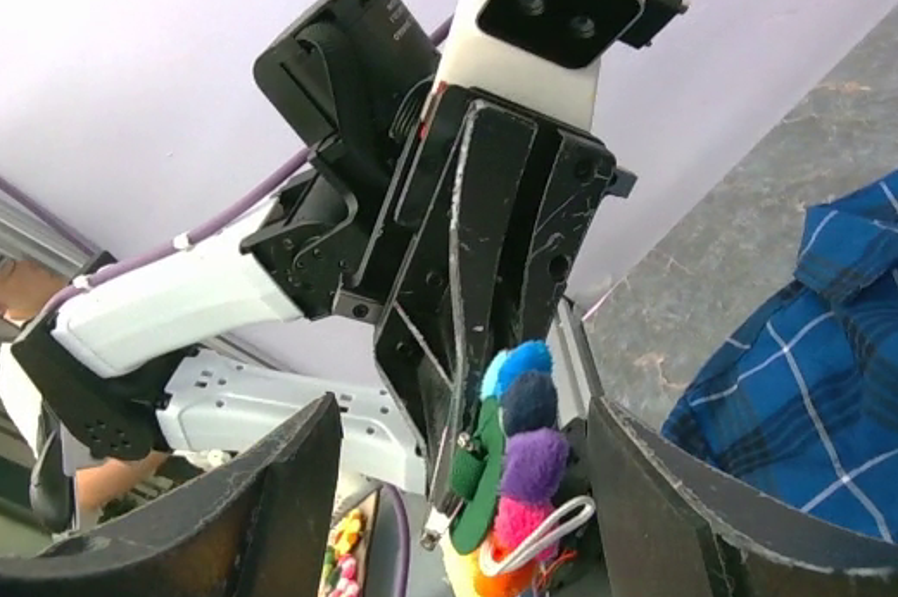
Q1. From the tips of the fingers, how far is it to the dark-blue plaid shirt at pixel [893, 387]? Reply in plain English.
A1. Measured at the fingertips, my distance to the dark-blue plaid shirt at pixel [893, 387] is 29.7 centimeters.

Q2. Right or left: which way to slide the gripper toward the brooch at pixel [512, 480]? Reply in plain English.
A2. For alignment with the brooch at pixel [512, 480], the direction of travel is right.

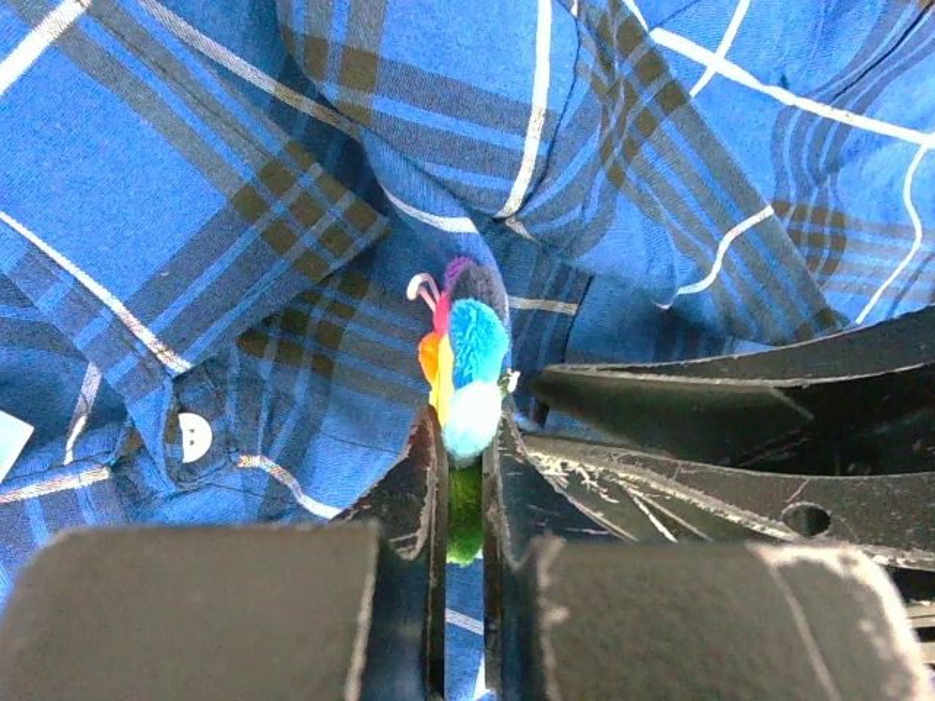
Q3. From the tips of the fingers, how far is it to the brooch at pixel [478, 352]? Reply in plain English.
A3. Measured at the fingertips, my distance to the brooch at pixel [478, 352] is 3.7 centimeters.

